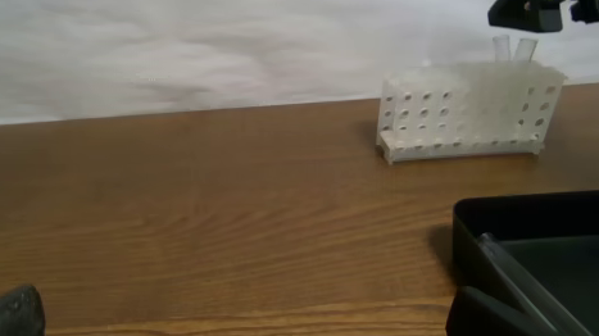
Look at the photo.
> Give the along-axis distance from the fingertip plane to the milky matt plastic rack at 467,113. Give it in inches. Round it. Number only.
14
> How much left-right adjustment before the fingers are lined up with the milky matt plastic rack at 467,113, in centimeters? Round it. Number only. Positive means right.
22
